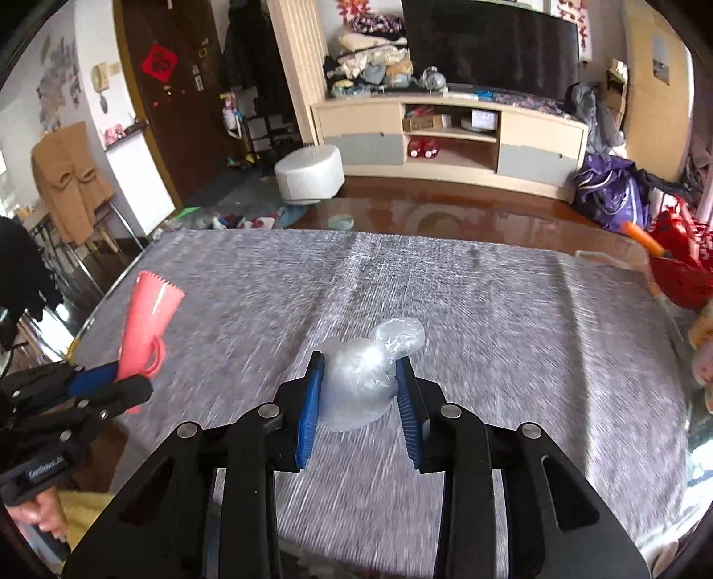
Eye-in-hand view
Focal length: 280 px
From the lens, point <411, 166> is about 137.4 centimeters away.
The camera sees point <471, 111> at a depth of 109.0 centimeters.
The camera sees point <160, 155> at a depth of 128.9 centimeters.
From point <481, 145> to point <411, 166> it is 47.2 centimeters.
